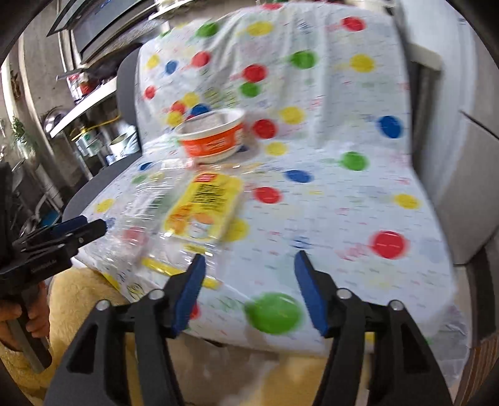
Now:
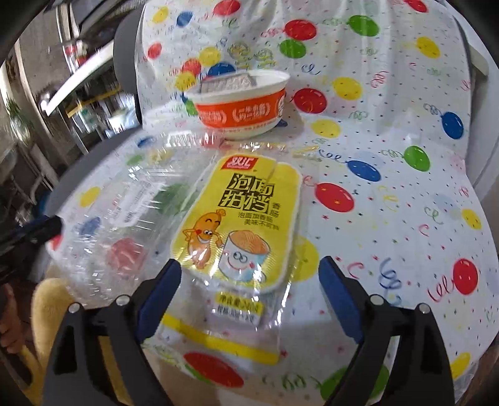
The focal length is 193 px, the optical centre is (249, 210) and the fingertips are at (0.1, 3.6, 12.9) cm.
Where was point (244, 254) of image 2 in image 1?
[200, 224]
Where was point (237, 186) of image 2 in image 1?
[202, 191]
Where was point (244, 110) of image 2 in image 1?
[211, 142]
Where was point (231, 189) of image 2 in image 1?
[199, 192]
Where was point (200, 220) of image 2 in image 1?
[179, 209]
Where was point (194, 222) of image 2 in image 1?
[175, 210]
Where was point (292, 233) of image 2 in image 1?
[231, 215]
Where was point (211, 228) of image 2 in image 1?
[184, 213]
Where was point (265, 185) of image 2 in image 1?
[219, 189]
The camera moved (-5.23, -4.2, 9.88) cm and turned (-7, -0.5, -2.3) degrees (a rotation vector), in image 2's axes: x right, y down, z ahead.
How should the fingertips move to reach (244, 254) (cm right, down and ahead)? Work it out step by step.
In image 1: (200, 224)
Lens distortion: small
Without the rotation = (200, 224) rotated by (7, 0.5, 2.3) degrees = (202, 198)
Parallax in y = 198 - 254 = -56 px
Pixels from centre = 198 - 210 = -12 px
Depth = (focal length * move down - pixels from centre * move ahead) / parallax = (193 * (-4.2) - (-12) * 9.88) / (-56) = (-810.6 - (-118.56)) / (-56) = -692.04 / (-56) = 12.4 cm
Right of the camera = (x - centre x) * depth / focal length = (244 - 249) * 12.4 / 193 = -0.3 cm
Down from the camera = (y - centre y) * depth / focal length = (254 - 210) * 12.4 / 193 = 2.8 cm
From the fingertips = (right, down, depth) - fingertips = (-0.3, 2.8, 12.4) - (0.1, 3.6, 12.9) = (-0.4, -0.8, -0.5) cm
Between the fingers? yes
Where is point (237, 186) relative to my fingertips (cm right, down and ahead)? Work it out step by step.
In image 1: (202, 191)
Lens distortion: small
Without the rotation = (202, 191) rotated by (7, 0.5, 2.3) degrees = (204, 165)
Parallax in x = 204 - 237 = -33 px
Pixels from centre = 204 - 249 = -45 px
Depth = (focal length * move right - pixels from centre * move ahead) / parallax = (193 * (-5.23) - (-45) * 9.88) / (-33) = (-1009.39 - (-444.6)) / (-33) = -564.79 / (-33) = 17.1 cm
Right of the camera = (x - centre x) * depth / focal length = (237 - 249) * 17.1 / 193 = -1.1 cm
Down from the camera = (y - centre y) * depth / focal length = (186 - 210) * 17.1 / 193 = -2.1 cm
From the fingertips = (right, down, depth) - fingertips = (-1.1, -2.1, 17.1) - (0.1, 3.6, 12.9) = (-1.2, -5.7, 4.2) cm
Between the fingers? no
